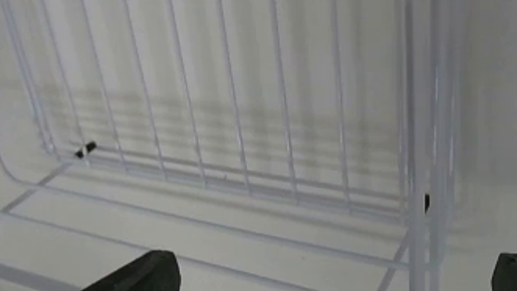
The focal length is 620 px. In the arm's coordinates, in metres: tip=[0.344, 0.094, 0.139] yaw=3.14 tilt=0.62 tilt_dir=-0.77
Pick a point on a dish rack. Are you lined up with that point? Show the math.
Dish rack: at (88, 72)
Spot straight below the gripper: (491, 93)
Error right in the picture ~ -0.250 m
Error up in the picture ~ -0.020 m (as if seen from straight overhead; perspective puts the point's pixel above the landing spot)
Picture right, in the arm's axes = (cos(yaw), sin(yaw)) = (cos(3.14), sin(3.14)) = (-1.000, 0.002)
Picture up, in the arm's axes = (-sin(yaw), cos(yaw)) = (-0.002, -1.000)
Move = error right * picture right + error up * picture up = -0.250 * (-1.000, 0.002) + (-0.020) * (-0.002, -1.000) = (0.250, 0.019) m
Goal = tip + move = (0.344, 0.094) + (0.250, 0.019) = (0.594, 0.113) m
Length of the move = sqrt(0.250**2 + 0.019**2) = 0.251 m
Lined up (within 0.02 m)? 0.251 >= 0.02, so no
